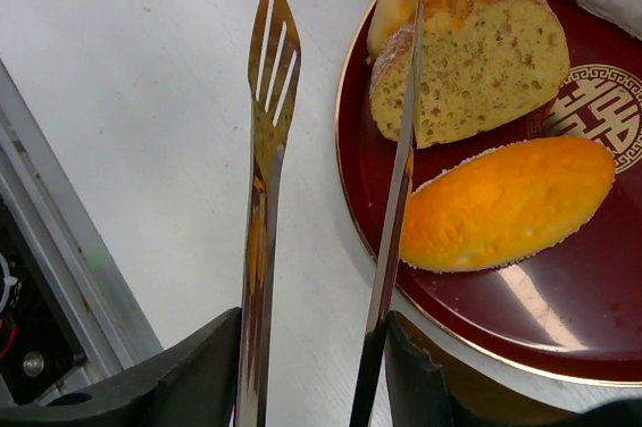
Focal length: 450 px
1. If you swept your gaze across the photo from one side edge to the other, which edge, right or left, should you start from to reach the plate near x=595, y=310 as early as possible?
right
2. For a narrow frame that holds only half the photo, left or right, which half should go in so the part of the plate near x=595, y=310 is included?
right
